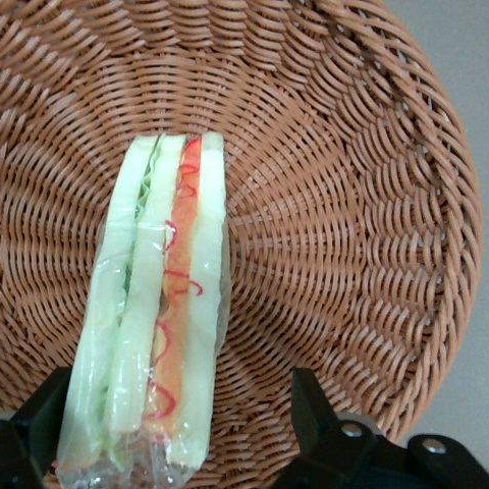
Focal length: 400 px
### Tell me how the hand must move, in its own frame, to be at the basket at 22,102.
9.3 centimetres to the left, 12.3 centimetres up, 7.3 centimetres forward

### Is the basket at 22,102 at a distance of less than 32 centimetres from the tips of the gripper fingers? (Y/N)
Y

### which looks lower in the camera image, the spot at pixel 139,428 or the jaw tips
the spot at pixel 139,428

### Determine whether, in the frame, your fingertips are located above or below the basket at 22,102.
below

